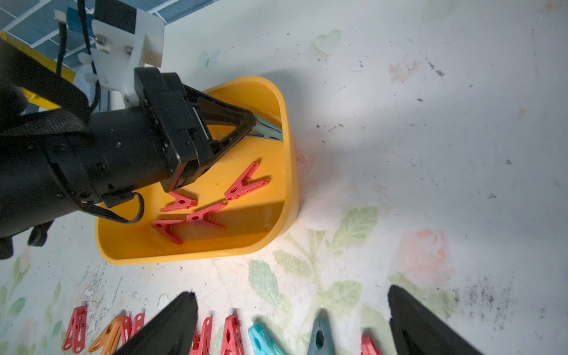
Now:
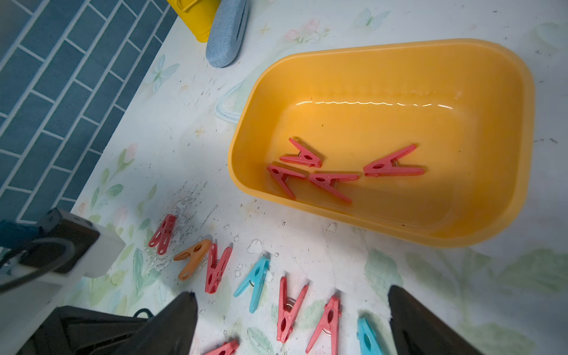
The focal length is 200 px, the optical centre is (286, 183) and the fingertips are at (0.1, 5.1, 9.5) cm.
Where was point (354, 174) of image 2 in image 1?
[220, 202]
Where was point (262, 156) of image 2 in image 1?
[145, 216]
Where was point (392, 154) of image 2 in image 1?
[242, 175]
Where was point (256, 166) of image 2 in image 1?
[142, 227]
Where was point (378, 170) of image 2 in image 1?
[235, 192]
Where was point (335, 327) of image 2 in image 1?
[234, 342]
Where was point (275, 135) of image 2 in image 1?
[154, 190]
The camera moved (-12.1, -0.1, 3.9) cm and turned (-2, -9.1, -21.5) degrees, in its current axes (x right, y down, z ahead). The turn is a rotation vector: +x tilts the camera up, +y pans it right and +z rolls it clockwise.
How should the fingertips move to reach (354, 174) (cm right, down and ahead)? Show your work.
Same point in image 1: (220, 202)
Lens distortion: small
Without the rotation = (220, 202) rotated by (2, 9.1, 21.5) degrees = (252, 176)
Parallax in x = 252 − 354 = -102 px
Pixels from centre = 252 − 286 = -34 px
Depth = (focal length × move right − pixels from centre × move ahead) ÷ parallax = (200 × (-12.1) − (-34) × 3.9) ÷ (-102) = (-2420 − (-132.6)) ÷ (-102) = -2287.4 ÷ (-102) = 22.4 cm
Right of the camera = (x − centre x) × depth ÷ focal length = (354 − 286) × 22.4 ÷ 200 = 7.6 cm
Down from the camera = (y − centre y) × depth ÷ focal length = (174 − 183) × 22.4 ÷ 200 = -1.0 cm
Offset = (right, down, depth) − fingertips = (7.6, -1.0, 22.4) − (0.1, 5.1, 9.5) = (7.5, -6.1, 12.9) cm
If I closed now, would that point be between the fingertips? no
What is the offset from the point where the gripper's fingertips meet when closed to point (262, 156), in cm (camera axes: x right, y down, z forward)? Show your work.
Same point in image 1: (145, 216)
Lens distortion: small
Without the rotation = (145, 216) rotated by (2, 9.1, 21.5) degrees = (187, 163)
Parallax in x = 187 − 262 = -75 px
Pixels from centre = 187 − 286 = -99 px
Depth = (focal length × move right − pixels from centre × move ahead) ÷ parallax = (200 × (-12.1) − (-99) × 3.9) ÷ (-75) = (-2420 − (-386.1)) ÷ (-75) = -2033.9 ÷ (-75) = 27.1 cm
Right of the camera ≈ -3.3 cm
Down from the camera ≈ -3.5 cm
Offset = (right, down, depth) − fingertips = (-3.3, -3.5, 27.1) − (0.1, 5.1, 9.5) = (-3.4, -8.6, 17.6) cm
If I closed now, would that point be between the fingertips? no
